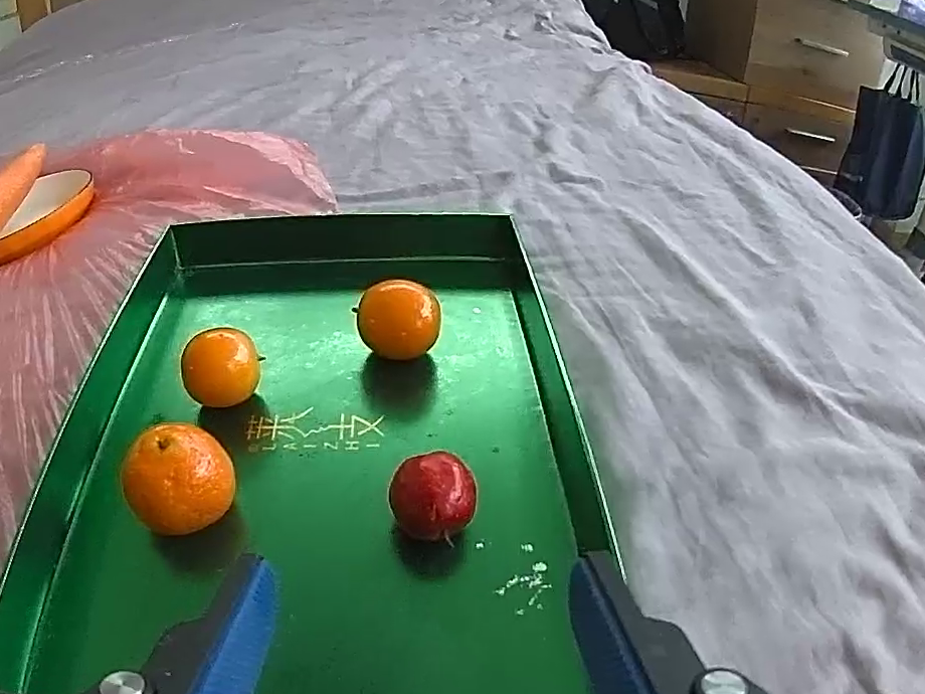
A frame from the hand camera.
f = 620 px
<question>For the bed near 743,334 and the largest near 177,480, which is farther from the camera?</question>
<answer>I think the bed.</answer>
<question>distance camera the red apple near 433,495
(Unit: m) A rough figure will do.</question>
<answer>Roughly 0.22 meters.</answer>
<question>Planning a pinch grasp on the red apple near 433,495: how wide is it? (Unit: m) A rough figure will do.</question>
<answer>0.03 meters wide.</answer>
